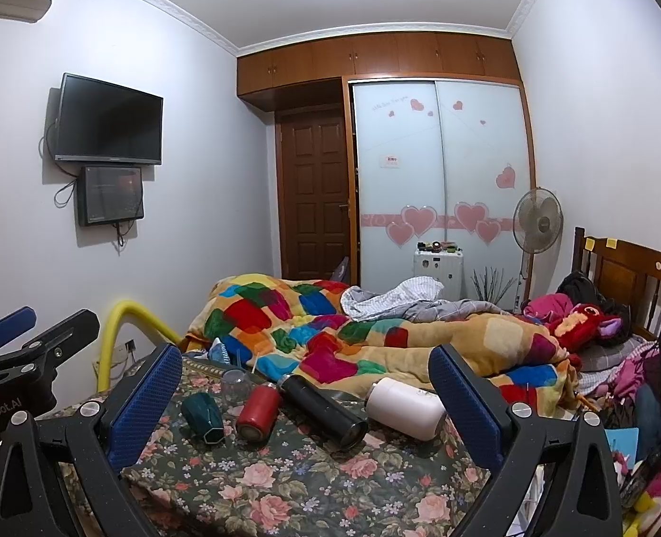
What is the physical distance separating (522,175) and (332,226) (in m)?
1.93

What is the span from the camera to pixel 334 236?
119.65 inches

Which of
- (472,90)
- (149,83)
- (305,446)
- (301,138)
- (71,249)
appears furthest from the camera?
(301,138)

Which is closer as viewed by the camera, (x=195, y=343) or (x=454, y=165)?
(x=195, y=343)

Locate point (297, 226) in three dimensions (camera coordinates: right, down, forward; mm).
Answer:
(-347, -449, 3127)

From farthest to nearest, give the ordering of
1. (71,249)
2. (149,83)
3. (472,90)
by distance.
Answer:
(472,90), (149,83), (71,249)

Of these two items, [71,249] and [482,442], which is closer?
[482,442]

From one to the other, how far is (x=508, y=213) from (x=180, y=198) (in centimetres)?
245.0

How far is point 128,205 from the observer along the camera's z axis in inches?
48.71

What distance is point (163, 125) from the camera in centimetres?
150.0

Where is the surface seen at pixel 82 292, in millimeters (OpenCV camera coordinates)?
(-1179, 121, 1032)

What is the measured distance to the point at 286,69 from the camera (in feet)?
7.11

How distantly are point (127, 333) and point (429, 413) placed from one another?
1.57 m

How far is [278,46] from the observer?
82.91 inches

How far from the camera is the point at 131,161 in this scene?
3.998 ft

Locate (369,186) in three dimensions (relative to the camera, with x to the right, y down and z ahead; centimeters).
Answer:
(32.0, -65.0, 228.3)

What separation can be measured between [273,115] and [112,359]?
2.84 m

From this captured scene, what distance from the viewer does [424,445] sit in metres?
0.42

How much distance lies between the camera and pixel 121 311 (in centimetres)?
123.3

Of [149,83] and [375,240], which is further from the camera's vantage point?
[375,240]

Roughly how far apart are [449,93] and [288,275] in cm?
246.9

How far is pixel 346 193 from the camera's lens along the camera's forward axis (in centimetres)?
290.5

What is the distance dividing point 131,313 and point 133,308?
0.202 feet
